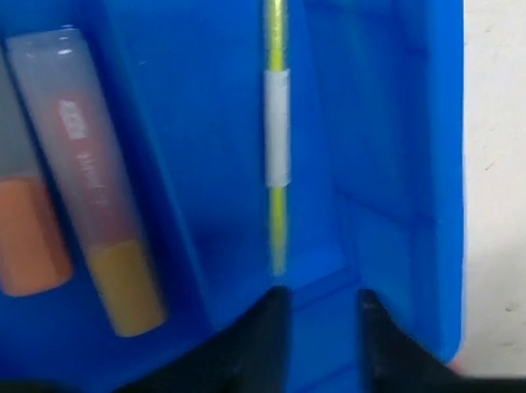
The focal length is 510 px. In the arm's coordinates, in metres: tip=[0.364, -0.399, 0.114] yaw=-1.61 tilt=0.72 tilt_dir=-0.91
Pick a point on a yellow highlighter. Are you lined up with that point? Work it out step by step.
Yellow highlighter: at (275, 82)
Where the gripper would land if lowered straight down: (209, 204)
Gap right in the image ~ 0.032 m
Gap up in the image ~ 0.048 m
Image right, in the arm's axes = (cos(yaw), sin(yaw)) = (cos(-1.61), sin(-1.61)) = (-0.039, -0.999)
Image up, in the arm's axes = (-sin(yaw), cos(yaw)) = (0.999, -0.039)
Move = gap right * image right + gap up * image up = 0.032 * (-0.039, -0.999) + 0.048 * (0.999, -0.039) = (0.047, -0.034) m
New position = tip + move = (0.364, -0.399) + (0.047, -0.034) = (0.411, -0.433) m
Distance to move = sqrt(0.047**2 + (-0.034)**2) = 0.058 m
Lined up (within 0.02 m)? 0.058 >= 0.02, so no
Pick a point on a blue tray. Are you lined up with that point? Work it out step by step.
Blue tray: at (169, 13)
Where the gripper would land if lowered straight down: (209, 204)
Gap right in the image ~ -0.008 m
Gap up in the image ~ 0.075 m
Image right, in the arm's axes = (cos(yaw), sin(yaw)) = (cos(-1.61), sin(-1.61)) = (-0.039, -0.999)
Image up, in the arm's axes = (-sin(yaw), cos(yaw)) = (0.999, -0.039)
Move = gap right * image right + gap up * image up = -0.008 * (-0.039, -0.999) + 0.075 * (0.999, -0.039) = (0.075, 0.005) m
New position = tip + move = (0.364, -0.399) + (0.075, 0.005) = (0.439, -0.394) m
Distance to move = sqrt(0.075**2 + 0.005**2) = 0.075 m
Lined up (within 0.02 m)? 0.075 >= 0.02, so no
